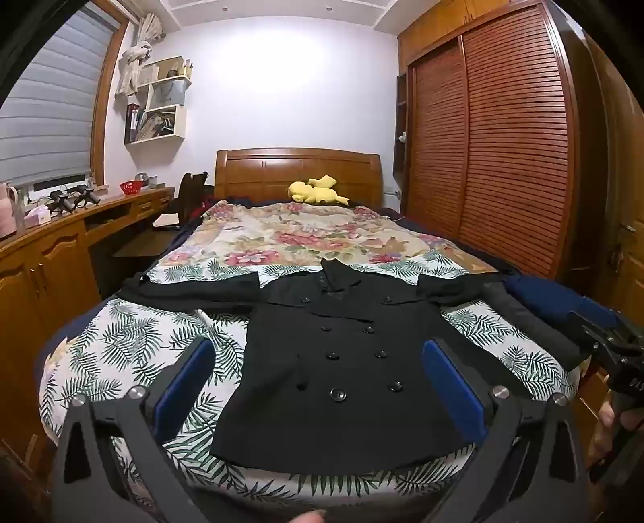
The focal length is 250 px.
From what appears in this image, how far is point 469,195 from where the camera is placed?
3.750 ft

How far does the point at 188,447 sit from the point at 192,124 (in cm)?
238.3

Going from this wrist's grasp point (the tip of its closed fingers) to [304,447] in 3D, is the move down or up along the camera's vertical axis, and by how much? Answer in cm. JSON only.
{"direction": "down", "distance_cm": 18.7}

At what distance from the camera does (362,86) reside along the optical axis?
73.35 inches

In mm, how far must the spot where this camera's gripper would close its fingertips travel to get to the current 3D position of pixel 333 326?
412

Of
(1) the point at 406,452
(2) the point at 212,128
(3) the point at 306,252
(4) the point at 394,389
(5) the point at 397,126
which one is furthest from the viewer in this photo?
(5) the point at 397,126

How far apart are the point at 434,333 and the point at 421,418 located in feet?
0.821

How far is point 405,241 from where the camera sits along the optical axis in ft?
3.707

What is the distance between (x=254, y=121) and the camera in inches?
73.39

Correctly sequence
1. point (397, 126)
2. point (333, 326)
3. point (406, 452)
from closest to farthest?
point (406, 452), point (333, 326), point (397, 126)

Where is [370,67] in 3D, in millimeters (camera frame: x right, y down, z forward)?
(488, -1950, 1785)

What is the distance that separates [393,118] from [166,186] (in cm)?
227.9

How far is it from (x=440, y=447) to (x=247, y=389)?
0.281 metres

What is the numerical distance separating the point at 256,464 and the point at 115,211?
1629 millimetres

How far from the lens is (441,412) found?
0.956 ft

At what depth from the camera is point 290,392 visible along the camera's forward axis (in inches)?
12.74

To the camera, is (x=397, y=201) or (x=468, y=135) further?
(x=397, y=201)

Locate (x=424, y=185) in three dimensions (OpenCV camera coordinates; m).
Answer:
(0.769, -0.603, 1.631)

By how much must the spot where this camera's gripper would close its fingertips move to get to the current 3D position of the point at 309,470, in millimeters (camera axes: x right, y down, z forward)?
(-12, 206, 91)

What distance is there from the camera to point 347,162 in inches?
81.44

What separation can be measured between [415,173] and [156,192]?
6.771 feet

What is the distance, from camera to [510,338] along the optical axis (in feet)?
1.475

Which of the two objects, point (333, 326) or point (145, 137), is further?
point (145, 137)

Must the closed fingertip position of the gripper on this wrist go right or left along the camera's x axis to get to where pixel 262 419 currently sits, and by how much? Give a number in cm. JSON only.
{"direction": "left", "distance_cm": 7.4}

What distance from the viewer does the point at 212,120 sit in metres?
1.781

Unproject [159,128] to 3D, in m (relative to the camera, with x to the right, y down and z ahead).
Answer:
(-1.381, -1.201, 1.548)
